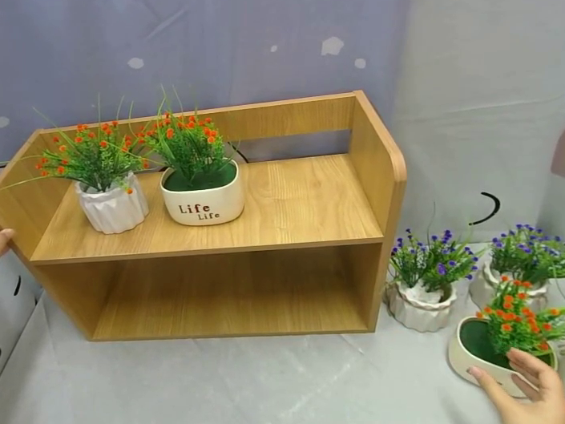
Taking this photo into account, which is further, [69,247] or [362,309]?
[362,309]

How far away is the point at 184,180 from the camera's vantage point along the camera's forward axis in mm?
520

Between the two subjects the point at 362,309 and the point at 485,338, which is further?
the point at 362,309

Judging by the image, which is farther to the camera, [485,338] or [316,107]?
[485,338]

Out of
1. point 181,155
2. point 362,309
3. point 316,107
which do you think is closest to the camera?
point 181,155

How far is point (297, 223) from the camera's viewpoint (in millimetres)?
543

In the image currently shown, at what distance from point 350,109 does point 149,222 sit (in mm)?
347

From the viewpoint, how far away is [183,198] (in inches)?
19.97

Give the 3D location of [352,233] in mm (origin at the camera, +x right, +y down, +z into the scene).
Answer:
(85, 28, 523)

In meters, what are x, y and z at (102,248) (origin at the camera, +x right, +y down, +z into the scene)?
(-0.252, 0.057, 0.522)

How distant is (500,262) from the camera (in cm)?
69.9

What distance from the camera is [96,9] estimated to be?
46.8cm

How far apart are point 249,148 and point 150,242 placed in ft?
0.765

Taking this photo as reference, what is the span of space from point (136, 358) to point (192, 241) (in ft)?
1.020

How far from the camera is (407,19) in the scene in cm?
53.1

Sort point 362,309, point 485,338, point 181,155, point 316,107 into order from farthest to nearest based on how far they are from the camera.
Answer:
1. point 362,309
2. point 485,338
3. point 316,107
4. point 181,155

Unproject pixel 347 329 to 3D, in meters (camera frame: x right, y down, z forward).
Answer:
(0.103, 0.214, 0.702)

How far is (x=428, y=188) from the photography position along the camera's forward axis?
2.506 feet

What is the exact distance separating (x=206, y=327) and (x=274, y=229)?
296 millimetres

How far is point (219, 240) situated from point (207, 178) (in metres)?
0.093

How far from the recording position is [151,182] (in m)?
0.617

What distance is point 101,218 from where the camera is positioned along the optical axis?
1.683 ft

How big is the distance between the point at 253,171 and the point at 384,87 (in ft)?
0.777
